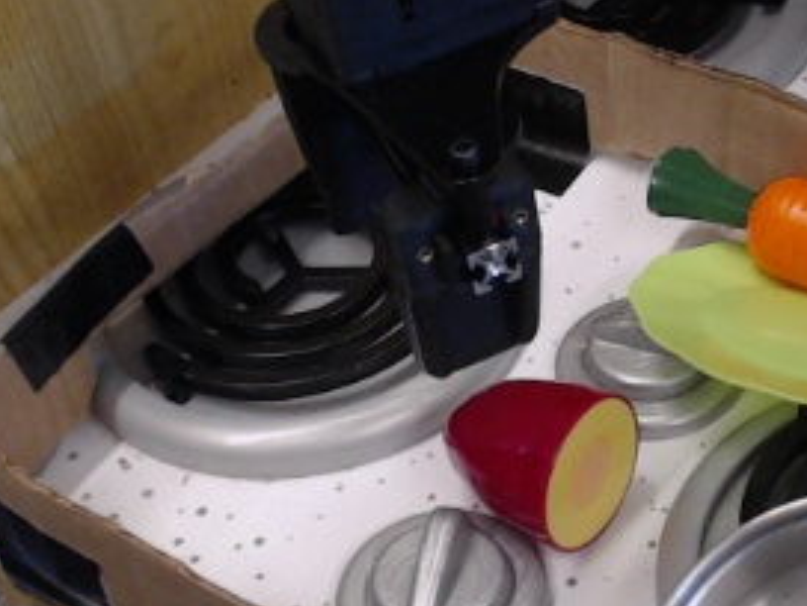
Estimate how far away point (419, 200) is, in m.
0.336
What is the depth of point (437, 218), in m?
0.333
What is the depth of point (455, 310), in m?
0.363
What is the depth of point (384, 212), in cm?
33.8
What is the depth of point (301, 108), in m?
0.387
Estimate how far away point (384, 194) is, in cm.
41.3
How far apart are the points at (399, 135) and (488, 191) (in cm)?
2.0
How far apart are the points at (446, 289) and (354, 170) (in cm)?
7.1
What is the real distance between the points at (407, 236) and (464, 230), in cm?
1.1
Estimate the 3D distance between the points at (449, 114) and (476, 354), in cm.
6.1
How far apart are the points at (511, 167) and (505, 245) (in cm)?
1.7
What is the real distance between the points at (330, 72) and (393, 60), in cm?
1.3
